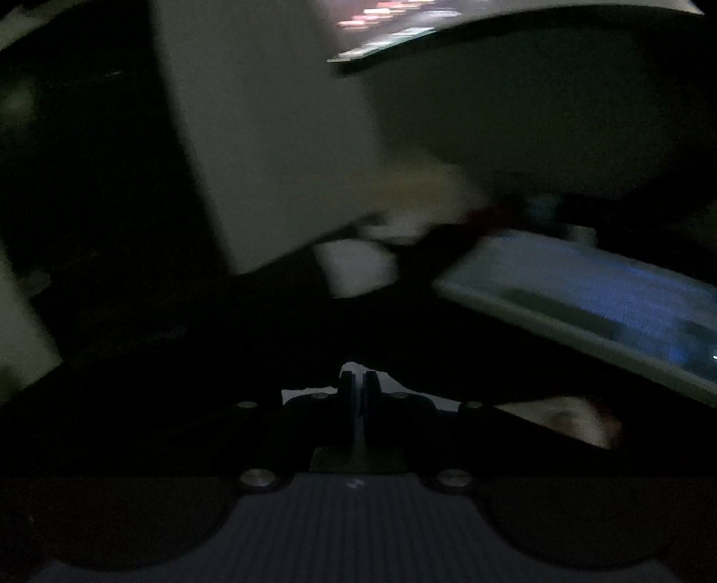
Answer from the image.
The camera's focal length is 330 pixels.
**Question:** What's the 3D distance the point at (438,56) to the point at (256,202) (cm)? Round it.
**Answer:** approximately 91 centimetres

**Question:** Under 78 centimetres from the camera, the point at (438,56)? (yes/no)
**Answer:** yes

**Question:** The point at (551,162) vs the point at (128,251), which is nearer the lens?
**Answer:** the point at (551,162)

